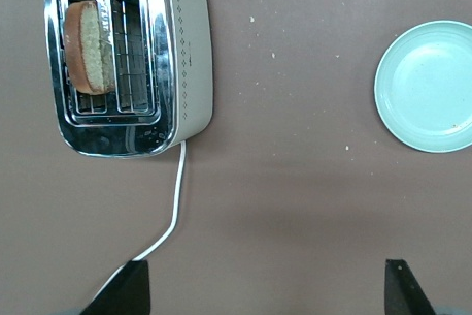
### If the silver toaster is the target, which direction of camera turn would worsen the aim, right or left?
right

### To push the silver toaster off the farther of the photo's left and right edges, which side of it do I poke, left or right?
left

